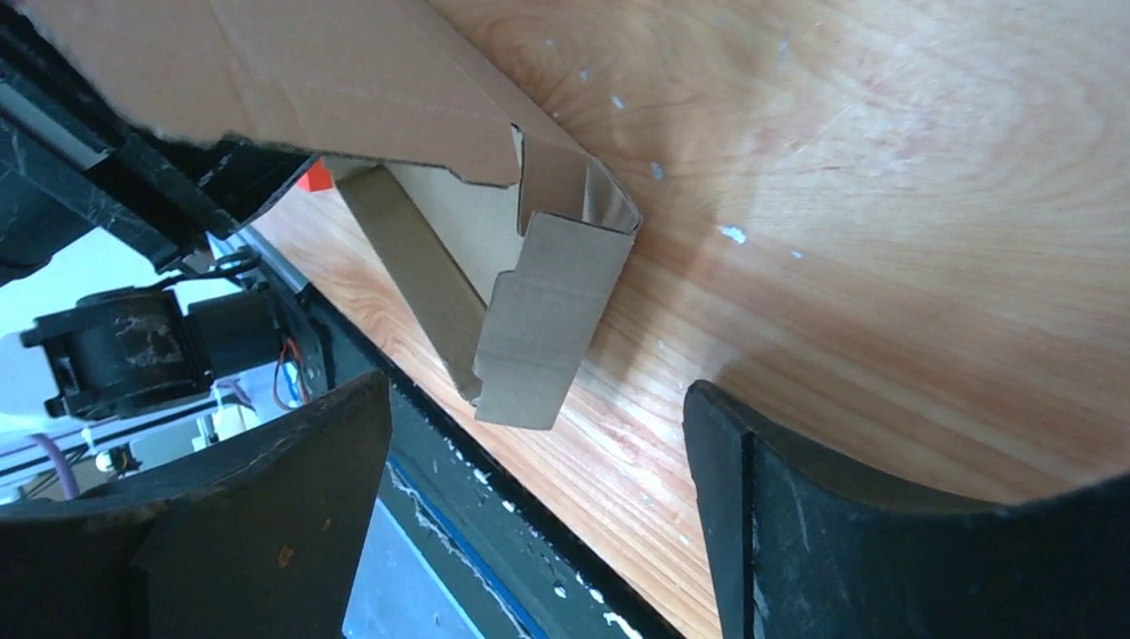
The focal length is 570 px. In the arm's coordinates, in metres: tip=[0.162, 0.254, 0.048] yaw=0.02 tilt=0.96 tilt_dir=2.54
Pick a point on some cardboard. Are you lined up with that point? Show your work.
Cardboard: pixel (496, 216)
Where the gripper would land if lowered straight down: (629, 347)
Gap right in the image ≈ -0.059 m
Gap up in the image ≈ 0.031 m
Image right, in the arm's axes = (cos(yaw), sin(yaw)) = (cos(0.02), sin(0.02)) = (1.000, 0.020)
Image up, in the arm's axes = (-sin(yaw), cos(yaw)) = (-0.020, 1.000)
Move = gap right × image right + gap up × image up = -0.059 × (1.000, 0.020) + 0.031 × (-0.020, 1.000) = (-0.060, 0.030) m
Target = tip + move = (0.162, 0.254) + (-0.060, 0.030) = (0.102, 0.284) m
Distance to move = √((-0.060)² + 0.030²) = 0.067 m
Lined up (within 0.02 m)? 0.067 ≥ 0.02, so no
